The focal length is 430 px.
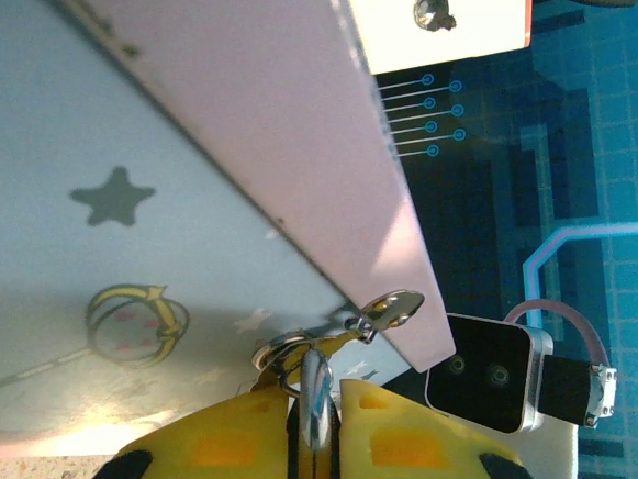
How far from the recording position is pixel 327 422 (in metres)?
0.065

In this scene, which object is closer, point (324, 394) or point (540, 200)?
point (324, 394)

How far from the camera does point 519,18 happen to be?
0.412m

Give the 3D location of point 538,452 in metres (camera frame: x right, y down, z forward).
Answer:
(0.081, 0.079, 0.157)

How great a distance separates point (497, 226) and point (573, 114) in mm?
178

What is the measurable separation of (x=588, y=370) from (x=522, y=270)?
1.567 feet

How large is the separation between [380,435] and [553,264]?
60.4 cm

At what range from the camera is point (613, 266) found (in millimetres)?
562

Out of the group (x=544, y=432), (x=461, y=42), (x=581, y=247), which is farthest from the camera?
(x=581, y=247)

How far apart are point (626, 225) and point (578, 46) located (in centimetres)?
25.1

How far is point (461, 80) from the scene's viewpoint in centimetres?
64.3

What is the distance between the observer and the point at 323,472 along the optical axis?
0.061m

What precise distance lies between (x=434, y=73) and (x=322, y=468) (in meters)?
0.684

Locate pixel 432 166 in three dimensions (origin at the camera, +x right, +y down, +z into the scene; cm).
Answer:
(17.0, -11.0, 65.1)

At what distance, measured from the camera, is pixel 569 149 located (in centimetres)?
58.8

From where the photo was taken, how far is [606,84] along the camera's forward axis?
1.894 ft

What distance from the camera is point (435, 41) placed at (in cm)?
44.5

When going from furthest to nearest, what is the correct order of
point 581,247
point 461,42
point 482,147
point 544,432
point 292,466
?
point 482,147 → point 581,247 → point 461,42 → point 544,432 → point 292,466

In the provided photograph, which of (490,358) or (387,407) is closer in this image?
(387,407)

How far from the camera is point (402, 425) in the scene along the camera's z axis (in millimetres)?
70

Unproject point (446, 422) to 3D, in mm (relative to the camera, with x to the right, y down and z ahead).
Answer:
(21, 31, 71)

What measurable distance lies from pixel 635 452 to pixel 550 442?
0.533 m
